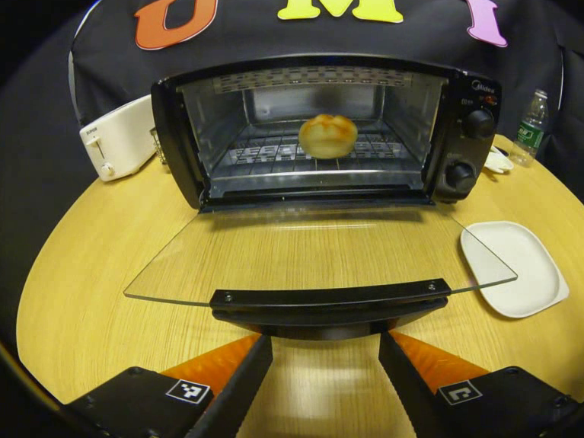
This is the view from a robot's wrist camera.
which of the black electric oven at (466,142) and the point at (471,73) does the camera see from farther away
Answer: black electric oven at (466,142)
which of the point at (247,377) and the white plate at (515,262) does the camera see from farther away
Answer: white plate at (515,262)
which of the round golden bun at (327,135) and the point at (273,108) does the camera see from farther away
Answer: point at (273,108)
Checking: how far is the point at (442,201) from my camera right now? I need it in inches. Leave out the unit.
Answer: 10.2
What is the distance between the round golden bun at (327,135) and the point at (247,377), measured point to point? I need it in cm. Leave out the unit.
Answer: 25.4
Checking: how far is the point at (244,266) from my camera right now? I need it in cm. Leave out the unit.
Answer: 22.8
